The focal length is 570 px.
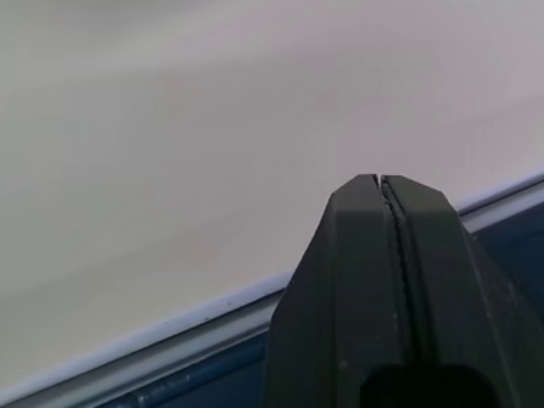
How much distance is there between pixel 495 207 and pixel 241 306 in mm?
58

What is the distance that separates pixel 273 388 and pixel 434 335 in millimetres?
18

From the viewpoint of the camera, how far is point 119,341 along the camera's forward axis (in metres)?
0.104

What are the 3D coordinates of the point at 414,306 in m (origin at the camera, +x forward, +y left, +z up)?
(0.064, -0.016, -0.012)

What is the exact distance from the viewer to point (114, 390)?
3.92 inches

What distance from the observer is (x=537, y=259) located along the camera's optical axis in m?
0.107

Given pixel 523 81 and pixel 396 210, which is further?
pixel 523 81

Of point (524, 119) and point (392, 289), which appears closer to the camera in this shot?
point (392, 289)

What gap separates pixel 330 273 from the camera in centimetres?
6.9

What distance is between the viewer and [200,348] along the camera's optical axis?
102 millimetres

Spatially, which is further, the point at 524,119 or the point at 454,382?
the point at 524,119

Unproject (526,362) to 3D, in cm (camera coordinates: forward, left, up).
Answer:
(6.0, -2.7, -1.7)

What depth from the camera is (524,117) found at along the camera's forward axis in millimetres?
138

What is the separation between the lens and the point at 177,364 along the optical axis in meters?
0.101

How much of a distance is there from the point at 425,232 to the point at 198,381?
0.047 metres

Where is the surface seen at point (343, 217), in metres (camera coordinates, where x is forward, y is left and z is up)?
(0.076, -0.010, -0.002)

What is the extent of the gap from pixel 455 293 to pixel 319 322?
16 millimetres

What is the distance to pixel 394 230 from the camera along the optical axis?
75 mm

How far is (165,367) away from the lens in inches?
3.96
